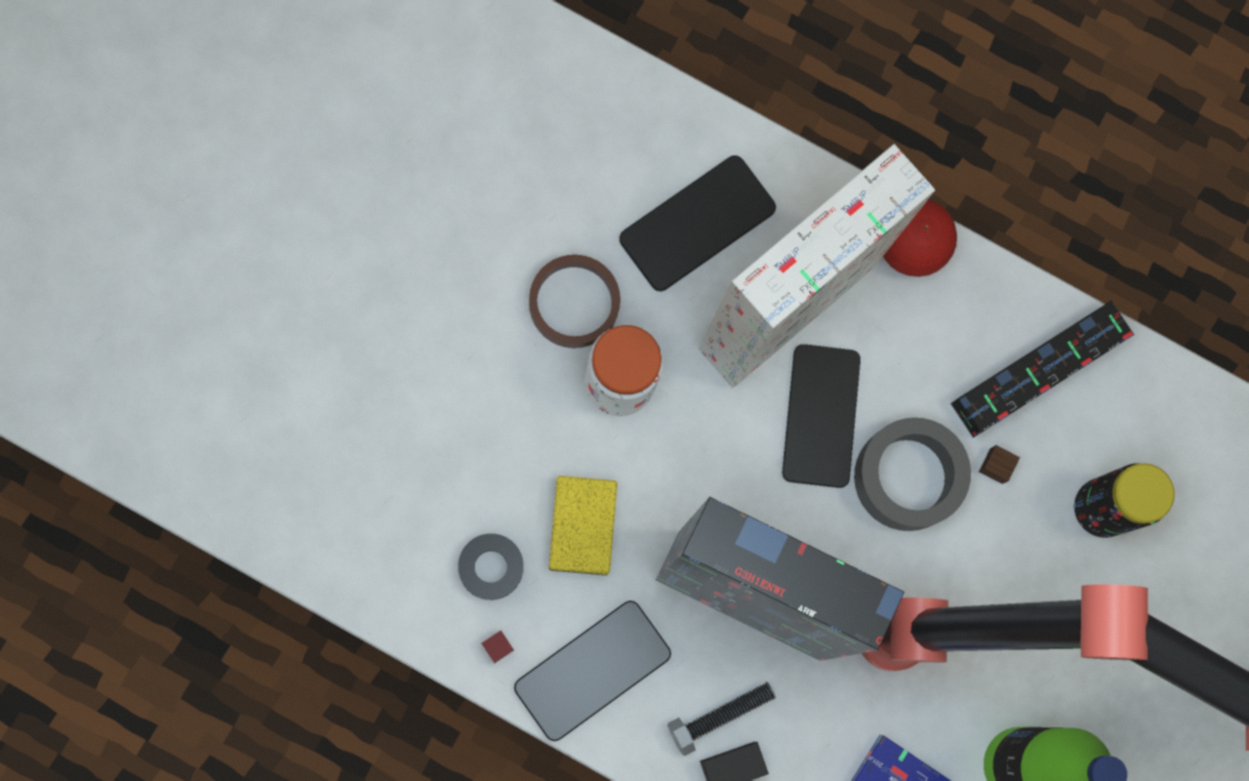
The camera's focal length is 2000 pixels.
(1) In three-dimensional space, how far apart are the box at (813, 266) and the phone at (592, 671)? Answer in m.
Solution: ~0.49 meters
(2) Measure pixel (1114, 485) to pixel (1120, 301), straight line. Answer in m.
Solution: ~0.87 meters
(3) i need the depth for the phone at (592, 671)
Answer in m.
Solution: ~1.97 meters
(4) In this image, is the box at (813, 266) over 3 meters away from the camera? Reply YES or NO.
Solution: NO
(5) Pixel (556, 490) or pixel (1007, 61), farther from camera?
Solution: pixel (1007, 61)
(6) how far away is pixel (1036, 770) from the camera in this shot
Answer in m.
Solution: ~1.80 meters
